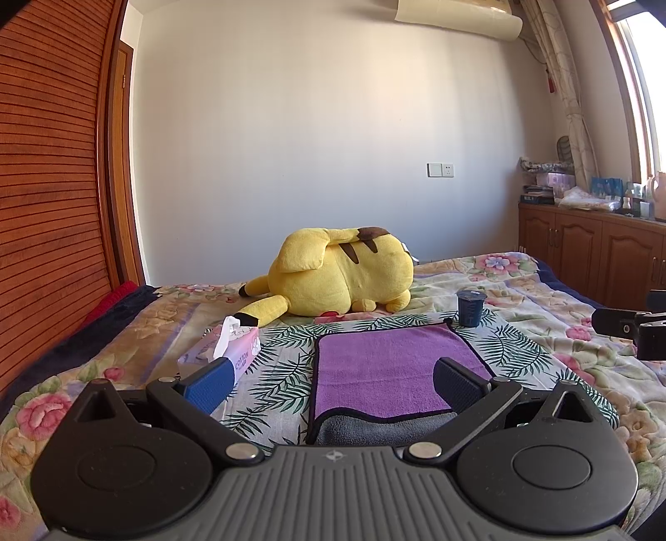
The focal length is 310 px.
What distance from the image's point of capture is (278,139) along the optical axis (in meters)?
1.61

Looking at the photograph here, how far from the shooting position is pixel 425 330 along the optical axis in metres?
0.62

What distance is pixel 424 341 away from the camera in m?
0.57

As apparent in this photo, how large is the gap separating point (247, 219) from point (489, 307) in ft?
4.71

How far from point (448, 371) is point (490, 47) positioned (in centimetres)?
235.8

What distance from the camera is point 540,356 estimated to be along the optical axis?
471mm

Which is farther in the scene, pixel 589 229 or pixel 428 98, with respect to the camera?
pixel 428 98

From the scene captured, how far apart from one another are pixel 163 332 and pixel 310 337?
36.1 cm

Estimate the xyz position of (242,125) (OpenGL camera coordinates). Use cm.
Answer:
(-54.7, 94.9, -156.9)

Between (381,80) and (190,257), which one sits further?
(190,257)

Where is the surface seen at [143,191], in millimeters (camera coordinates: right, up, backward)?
(-1229, 615, -1632)

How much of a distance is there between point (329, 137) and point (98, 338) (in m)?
1.54

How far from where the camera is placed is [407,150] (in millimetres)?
1671

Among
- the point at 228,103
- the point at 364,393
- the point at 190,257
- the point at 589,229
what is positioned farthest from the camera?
the point at 190,257

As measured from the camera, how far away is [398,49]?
1459 mm

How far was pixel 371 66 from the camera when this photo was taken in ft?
4.91

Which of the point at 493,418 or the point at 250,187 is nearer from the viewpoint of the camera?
the point at 493,418

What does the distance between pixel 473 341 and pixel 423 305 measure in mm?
266

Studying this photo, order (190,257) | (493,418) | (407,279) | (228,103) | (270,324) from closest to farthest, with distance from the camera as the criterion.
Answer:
1. (493,418)
2. (270,324)
3. (407,279)
4. (228,103)
5. (190,257)

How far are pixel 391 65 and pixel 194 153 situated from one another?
4.274 ft

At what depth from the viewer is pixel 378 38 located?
142.8cm

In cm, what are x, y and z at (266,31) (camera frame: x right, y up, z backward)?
(-42.7, 156.8, -137.1)

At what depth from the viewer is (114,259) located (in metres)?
0.78
